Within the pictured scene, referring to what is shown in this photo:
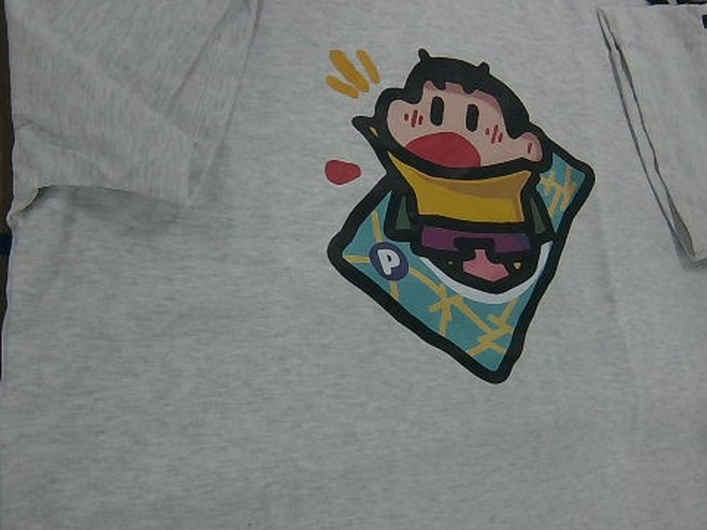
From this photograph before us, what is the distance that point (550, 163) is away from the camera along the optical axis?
1.577 ft

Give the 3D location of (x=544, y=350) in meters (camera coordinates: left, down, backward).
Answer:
(-0.123, 0.055, -0.442)

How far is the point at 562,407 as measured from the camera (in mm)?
437

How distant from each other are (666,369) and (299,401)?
27.9 cm

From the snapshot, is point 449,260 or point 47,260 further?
point 449,260

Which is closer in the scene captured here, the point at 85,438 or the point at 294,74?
the point at 85,438

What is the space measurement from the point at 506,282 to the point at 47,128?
0.920ft

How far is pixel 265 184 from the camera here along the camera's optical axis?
37.8cm

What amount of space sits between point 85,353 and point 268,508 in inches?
4.63

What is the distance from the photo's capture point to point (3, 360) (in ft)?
0.992

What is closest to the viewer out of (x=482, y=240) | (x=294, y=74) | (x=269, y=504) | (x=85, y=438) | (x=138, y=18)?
(x=85, y=438)

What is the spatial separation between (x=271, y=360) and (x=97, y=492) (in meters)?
0.103

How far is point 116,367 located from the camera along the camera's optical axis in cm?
32.3

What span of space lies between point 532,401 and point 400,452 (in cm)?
10.0

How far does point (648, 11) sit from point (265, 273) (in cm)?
40.4

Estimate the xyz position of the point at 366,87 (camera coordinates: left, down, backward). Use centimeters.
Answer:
(-0.8, -11.0, -42.3)

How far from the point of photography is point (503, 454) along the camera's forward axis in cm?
41.0

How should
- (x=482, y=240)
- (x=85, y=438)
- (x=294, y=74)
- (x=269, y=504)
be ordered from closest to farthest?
1. (x=85, y=438)
2. (x=269, y=504)
3. (x=294, y=74)
4. (x=482, y=240)

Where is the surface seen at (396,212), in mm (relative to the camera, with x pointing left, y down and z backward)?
(-26, -32, -414)

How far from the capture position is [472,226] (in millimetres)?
439

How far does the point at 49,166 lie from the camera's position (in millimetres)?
318

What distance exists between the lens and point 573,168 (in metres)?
0.490

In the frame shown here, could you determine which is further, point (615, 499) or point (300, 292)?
point (615, 499)
